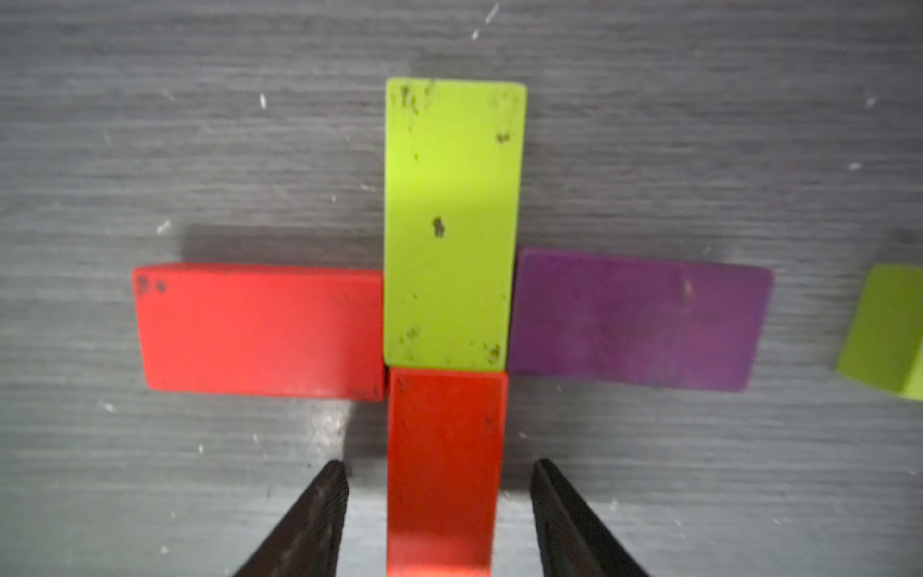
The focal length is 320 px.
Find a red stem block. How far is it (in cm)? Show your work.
Location: (447, 415)
Endpoints: (387, 472), (500, 475)
Apparent size = sqrt((500 - 387)**2 + (475 - 472)**2) = 113 px
True size ~ 2.8 cm
Distance = focal length * true size / apparent size = 320 * 2.8 / 113 = 7.9 cm
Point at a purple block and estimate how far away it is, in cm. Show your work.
Location: (636, 320)
Endpoints: (512, 310), (761, 331)
Apparent size = sqrt((761 - 512)**2 + (331 - 310)**2) = 250 px
True size ~ 5.6 cm
Distance = focal length * true size / apparent size = 320 * 5.6 / 250 = 7.2 cm
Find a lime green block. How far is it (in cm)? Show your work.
Location: (452, 220)
Endpoints: (384, 222), (516, 228)
Apparent size = sqrt((516 - 384)**2 + (228 - 222)**2) = 132 px
True size ~ 2.8 cm
Distance = focal length * true size / apparent size = 320 * 2.8 / 132 = 6.8 cm
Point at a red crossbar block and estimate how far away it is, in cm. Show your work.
Location: (259, 332)
Endpoints: (138, 326), (381, 335)
Apparent size = sqrt((381 - 138)**2 + (335 - 326)**2) = 243 px
True size ~ 5.9 cm
Distance = focal length * true size / apparent size = 320 * 5.9 / 243 = 7.8 cm
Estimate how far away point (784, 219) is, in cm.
8.2
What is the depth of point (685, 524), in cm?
9.8
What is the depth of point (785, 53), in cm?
7.5
